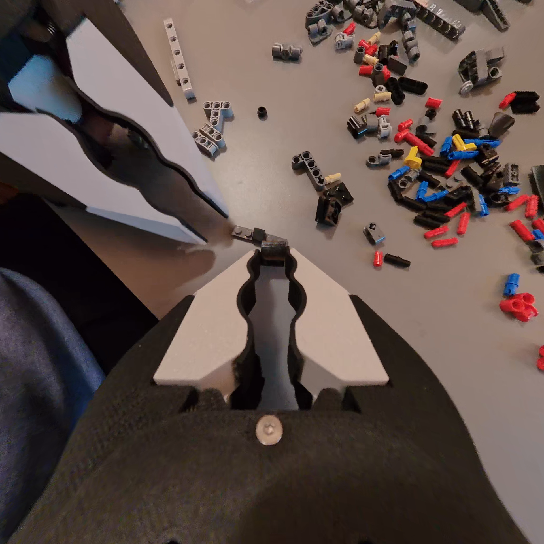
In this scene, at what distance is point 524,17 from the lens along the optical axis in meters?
0.191

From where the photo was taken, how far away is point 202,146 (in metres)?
0.177

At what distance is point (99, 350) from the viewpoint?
0.740 feet

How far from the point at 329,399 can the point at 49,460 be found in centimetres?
20.4

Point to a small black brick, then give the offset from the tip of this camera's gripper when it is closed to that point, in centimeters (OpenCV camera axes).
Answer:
(273, 248), offset (0.1, 0.0, -0.4)

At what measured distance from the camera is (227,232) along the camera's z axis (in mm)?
169

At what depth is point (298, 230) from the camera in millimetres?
166

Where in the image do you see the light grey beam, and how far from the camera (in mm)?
[178,59], 194 mm

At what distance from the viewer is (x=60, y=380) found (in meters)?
0.182

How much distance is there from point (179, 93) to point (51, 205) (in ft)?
0.458

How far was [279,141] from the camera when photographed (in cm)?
18.2

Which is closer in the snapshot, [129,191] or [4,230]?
[129,191]

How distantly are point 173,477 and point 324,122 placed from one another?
22.0 centimetres

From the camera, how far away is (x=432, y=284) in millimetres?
152

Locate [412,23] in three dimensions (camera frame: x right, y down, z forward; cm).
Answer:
(11.6, -20.5, 18.9)

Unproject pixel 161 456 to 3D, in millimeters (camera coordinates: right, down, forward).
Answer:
(-22, 37, 45)

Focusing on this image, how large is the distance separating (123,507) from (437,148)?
0.791 ft

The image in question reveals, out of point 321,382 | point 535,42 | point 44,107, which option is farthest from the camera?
point 535,42

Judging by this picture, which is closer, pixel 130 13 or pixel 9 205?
pixel 130 13
